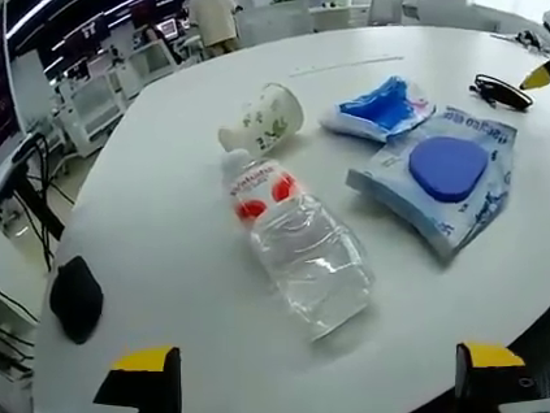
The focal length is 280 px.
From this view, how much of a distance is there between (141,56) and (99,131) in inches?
30.84

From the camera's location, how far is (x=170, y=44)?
202.6 centimetres

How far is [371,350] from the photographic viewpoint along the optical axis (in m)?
0.140

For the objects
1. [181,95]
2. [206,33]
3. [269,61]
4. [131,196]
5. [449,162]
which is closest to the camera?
[449,162]

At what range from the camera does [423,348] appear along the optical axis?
0.426 ft

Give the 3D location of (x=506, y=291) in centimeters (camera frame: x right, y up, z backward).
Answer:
(15.9, -5.7, -13.4)

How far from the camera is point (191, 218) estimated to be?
267mm

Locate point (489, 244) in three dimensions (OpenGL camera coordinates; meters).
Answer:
(0.165, -0.027, -0.164)

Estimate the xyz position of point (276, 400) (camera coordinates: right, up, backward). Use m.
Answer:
(-0.004, -0.112, -0.131)

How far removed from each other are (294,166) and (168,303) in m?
0.182

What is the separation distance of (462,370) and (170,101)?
0.726 m

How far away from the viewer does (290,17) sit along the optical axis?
1.443 metres

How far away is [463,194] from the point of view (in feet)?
0.636

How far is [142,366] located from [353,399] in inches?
4.42

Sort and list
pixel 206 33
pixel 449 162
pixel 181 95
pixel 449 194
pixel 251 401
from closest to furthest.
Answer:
pixel 251 401, pixel 449 194, pixel 449 162, pixel 181 95, pixel 206 33

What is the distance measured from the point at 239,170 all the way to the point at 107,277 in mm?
176

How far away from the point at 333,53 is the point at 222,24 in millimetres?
2225

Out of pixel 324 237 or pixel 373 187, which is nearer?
pixel 324 237

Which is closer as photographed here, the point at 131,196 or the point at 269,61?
the point at 131,196

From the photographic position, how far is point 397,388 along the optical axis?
118 mm

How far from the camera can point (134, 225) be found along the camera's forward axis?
287 millimetres

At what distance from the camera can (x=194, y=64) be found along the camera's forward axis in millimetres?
2444

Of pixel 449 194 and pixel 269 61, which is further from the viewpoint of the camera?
pixel 269 61
